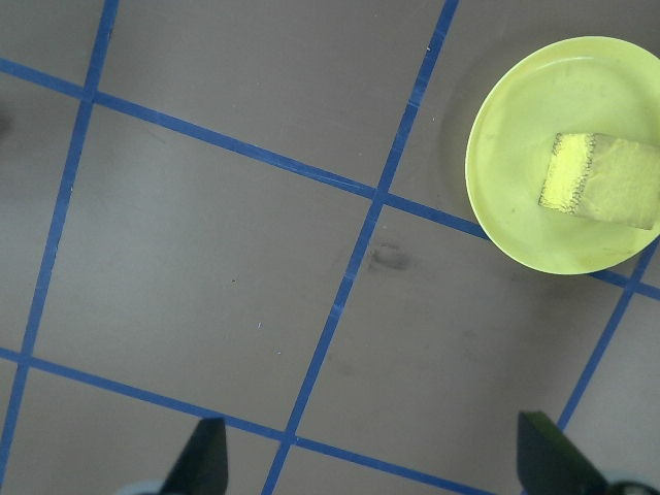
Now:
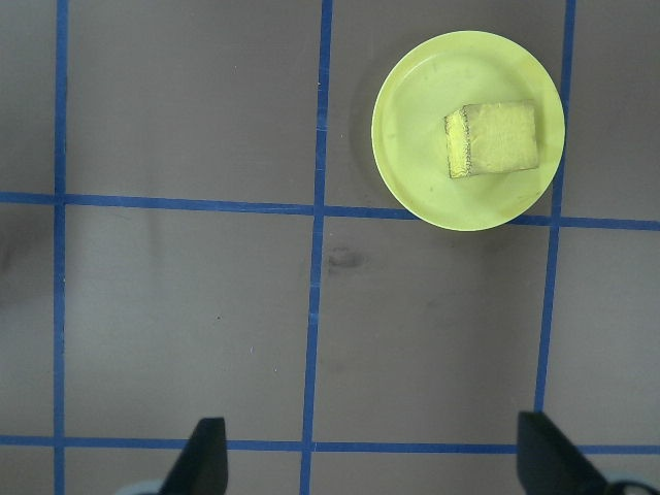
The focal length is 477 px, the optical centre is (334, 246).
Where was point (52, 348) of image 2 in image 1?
[40, 259]
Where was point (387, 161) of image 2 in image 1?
[475, 164]
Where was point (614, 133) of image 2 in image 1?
out of view
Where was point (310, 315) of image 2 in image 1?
[334, 306]
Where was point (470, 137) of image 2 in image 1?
[590, 172]
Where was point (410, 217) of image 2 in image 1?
[479, 234]
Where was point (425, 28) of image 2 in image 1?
[572, 20]
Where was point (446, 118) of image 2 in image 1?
[559, 135]
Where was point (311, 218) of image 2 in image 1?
[369, 202]
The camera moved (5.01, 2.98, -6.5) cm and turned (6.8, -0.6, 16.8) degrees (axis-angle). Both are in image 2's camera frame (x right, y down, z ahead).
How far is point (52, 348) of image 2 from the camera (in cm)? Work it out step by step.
Same point in image 1: (40, 259)
Lens distortion: small
Without the rotation = (40, 259) rotated by (-6.8, 0.6, -16.8) degrees = (66, 401)
Disparity in y = 401 - 348 = 53 px
Pixels from centre = 401 - 246 = 155 px
Depth = (focal length · move down - pixels from centre · move ahead) / disparity = (477 · 2.98 - 155 · (-6.5)) / 53 = (1421.46 - (-1007.5)) / 53 = 2428.96 / 53 = 45.8 cm
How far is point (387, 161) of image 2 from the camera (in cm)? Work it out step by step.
Same point in image 1: (475, 164)
Lens distortion: small
Without the rotation = (475, 164) rotated by (-6.8, 0.6, -16.8) degrees = (457, 183)
Disparity in x = 457 - 387 = 70 px
Pixels from centre = 457 - 334 = 123 px
Depth = (focal length · move right - pixels from centre · move ahead) / disparity = (477 · 5.01 - 123 · (-6.5)) / 70 = (2389.77 - (-799.5)) / 70 = 3189.27 / 70 = 45.6 cm
